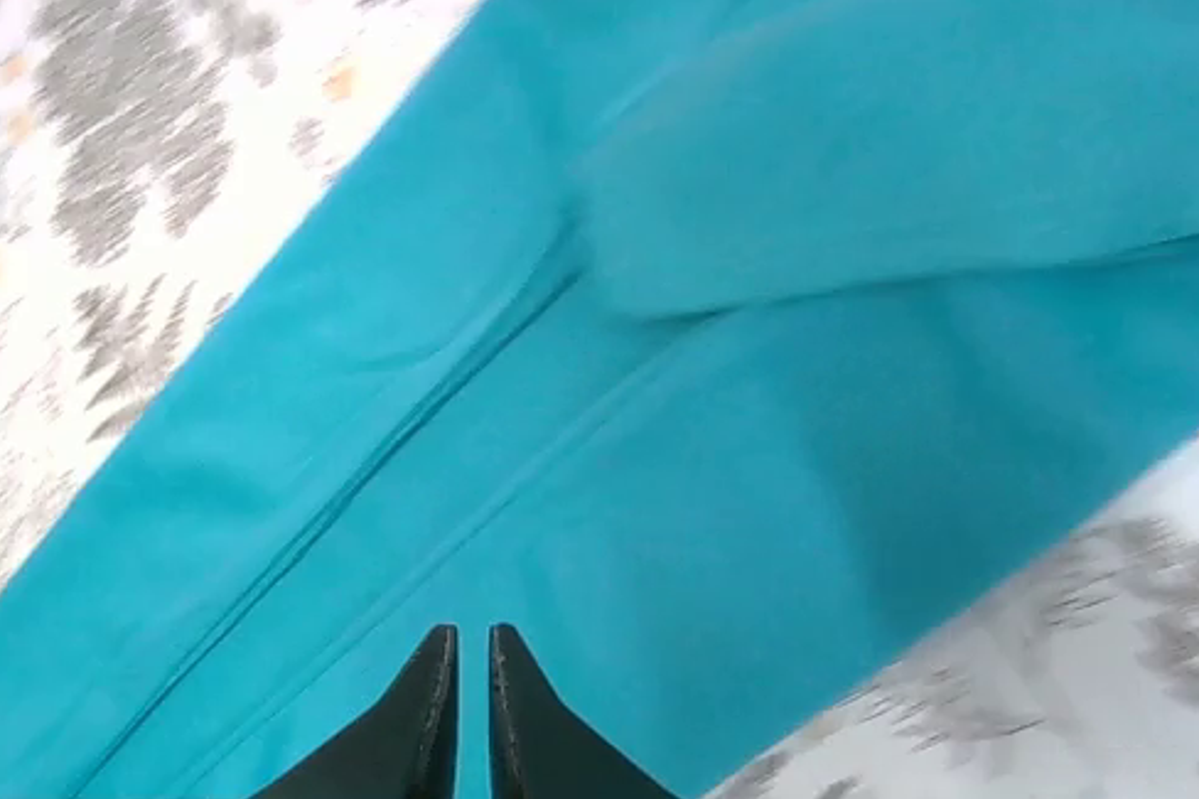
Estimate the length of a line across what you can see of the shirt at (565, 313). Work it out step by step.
Physical span ≈ 22.2 cm
Opposite edges: (402, 101), (852, 685)
Apparent span = sqrt((852 - 402)^2 + (685 - 101)^2) = 737 px
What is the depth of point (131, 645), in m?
0.366
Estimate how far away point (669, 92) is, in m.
0.253
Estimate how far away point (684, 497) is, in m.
0.264
